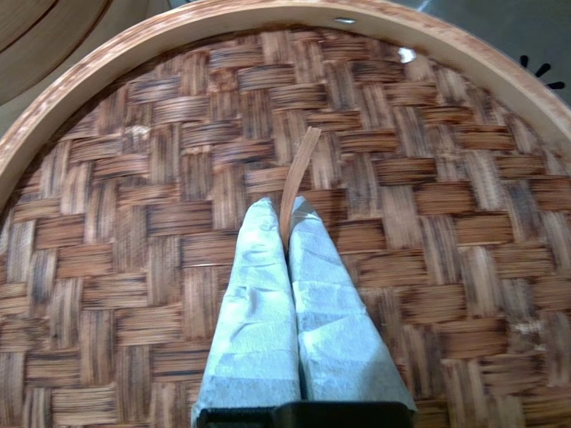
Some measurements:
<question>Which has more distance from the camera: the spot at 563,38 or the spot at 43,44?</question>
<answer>spot at 563,38</answer>
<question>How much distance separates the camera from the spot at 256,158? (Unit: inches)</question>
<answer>6.6</answer>
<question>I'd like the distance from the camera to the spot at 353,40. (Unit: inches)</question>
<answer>7.2</answer>
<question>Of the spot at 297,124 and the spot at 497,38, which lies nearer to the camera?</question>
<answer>spot at 297,124</answer>
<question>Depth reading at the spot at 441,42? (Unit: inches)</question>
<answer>6.7</answer>
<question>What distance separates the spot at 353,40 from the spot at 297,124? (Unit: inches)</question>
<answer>2.0</answer>
